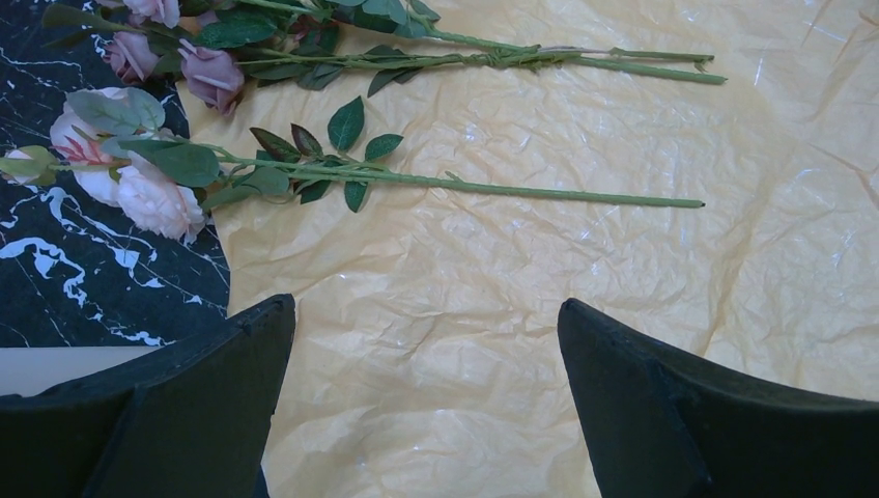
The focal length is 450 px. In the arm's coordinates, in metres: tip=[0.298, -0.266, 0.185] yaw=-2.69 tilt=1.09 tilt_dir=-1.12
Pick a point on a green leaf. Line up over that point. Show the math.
Green leaf: pixel (346, 121)
Spot straight below the gripper: (430, 328)
Offset right in the image ≈ -0.063 m
Offset up in the image ≈ 0.153 m
Image right, in the arm's axes = (cos(yaw), sin(yaw)) = (cos(-2.69), sin(-2.69)) = (-0.900, -0.436)
Image up, in the arm's axes = (-sin(yaw), cos(yaw)) = (0.436, -0.900)
Move = offset right · image right + offset up · image up = -0.063 · (-0.900, -0.436) + 0.153 · (0.436, -0.900) = (0.123, -0.110) m
New position = tip + move = (0.298, -0.266) + (0.123, -0.110) = (0.421, -0.376) m
Length of the move = √(0.123² + (-0.110)²) = 0.165 m
Lined up to begin with (within 0.02 m)? 0.165 ≥ 0.02, so no
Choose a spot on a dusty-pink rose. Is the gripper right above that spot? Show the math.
Dusty-pink rose: pixel (208, 67)
Spot straight below the gripper: (430, 328)
Offset right in the image ≈ -0.151 m
Offset up in the image ≈ 0.173 m
Image right, in the arm's axes = (cos(yaw), sin(yaw)) = (cos(-2.69), sin(-2.69)) = (-0.900, -0.436)
Image up, in the arm's axes = (-sin(yaw), cos(yaw)) = (0.436, -0.900)
Move = offset right · image right + offset up · image up = -0.151 · (-0.900, -0.436) + 0.173 · (0.436, -0.900) = (0.211, -0.090) m
New position = tip + move = (0.298, -0.266) + (0.211, -0.090) = (0.509, -0.356) m
Length of the move = √(0.211² + (-0.090)²) = 0.229 m
Lined up (within 0.02 m)? 0.229 ≥ 0.02, so no
